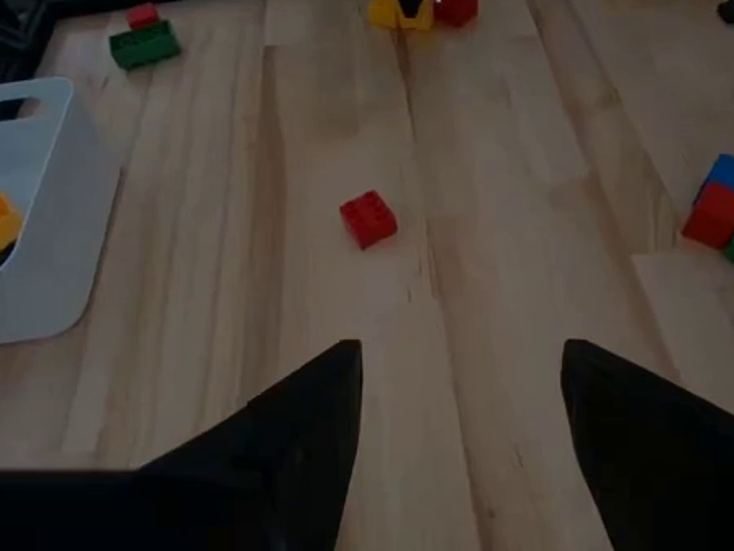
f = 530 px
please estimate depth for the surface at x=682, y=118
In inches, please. 16.6 inches
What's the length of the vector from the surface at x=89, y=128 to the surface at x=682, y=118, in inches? 19.3 inches
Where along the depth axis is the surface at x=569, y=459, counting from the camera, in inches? 11.7 inches
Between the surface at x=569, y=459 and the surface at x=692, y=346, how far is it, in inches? 4.4 inches
